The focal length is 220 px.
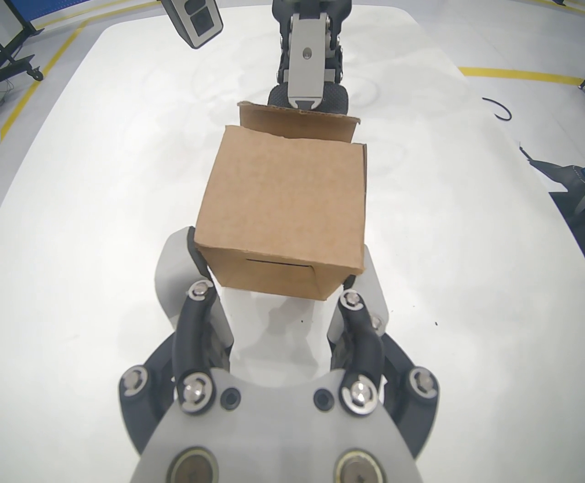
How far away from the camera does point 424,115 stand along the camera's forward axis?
25.3cm

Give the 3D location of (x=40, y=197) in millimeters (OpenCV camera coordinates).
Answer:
(-254, -51, 214)

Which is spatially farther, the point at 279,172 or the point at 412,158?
the point at 412,158

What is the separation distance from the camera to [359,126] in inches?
9.63

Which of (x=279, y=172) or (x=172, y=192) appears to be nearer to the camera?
(x=279, y=172)

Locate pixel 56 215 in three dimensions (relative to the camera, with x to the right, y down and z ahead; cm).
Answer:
(-22.2, -3.0, 20.4)

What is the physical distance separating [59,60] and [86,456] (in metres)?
2.804

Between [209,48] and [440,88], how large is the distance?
0.341 metres

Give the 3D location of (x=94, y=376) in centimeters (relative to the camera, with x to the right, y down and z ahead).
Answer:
(-13.3, 9.4, 14.7)

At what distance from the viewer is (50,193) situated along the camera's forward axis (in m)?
0.216

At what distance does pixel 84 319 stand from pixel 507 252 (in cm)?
35.8

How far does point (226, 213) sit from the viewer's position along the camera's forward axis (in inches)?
3.83

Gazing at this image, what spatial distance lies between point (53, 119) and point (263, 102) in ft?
0.937

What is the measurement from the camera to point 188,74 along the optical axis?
0.292 m

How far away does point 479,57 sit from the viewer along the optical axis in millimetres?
1300

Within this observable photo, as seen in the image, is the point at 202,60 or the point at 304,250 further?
the point at 202,60

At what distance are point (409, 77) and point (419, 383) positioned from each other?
37.6 centimetres

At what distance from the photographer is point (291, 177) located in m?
0.107

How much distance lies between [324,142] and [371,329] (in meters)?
0.093

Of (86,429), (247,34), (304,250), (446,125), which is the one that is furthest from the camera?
(247,34)

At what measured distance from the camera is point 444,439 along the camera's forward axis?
0.415 feet

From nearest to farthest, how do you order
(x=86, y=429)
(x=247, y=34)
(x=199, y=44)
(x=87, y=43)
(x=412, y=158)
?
(x=86, y=429) < (x=199, y=44) < (x=412, y=158) < (x=247, y=34) < (x=87, y=43)

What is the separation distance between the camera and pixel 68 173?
22.6 centimetres
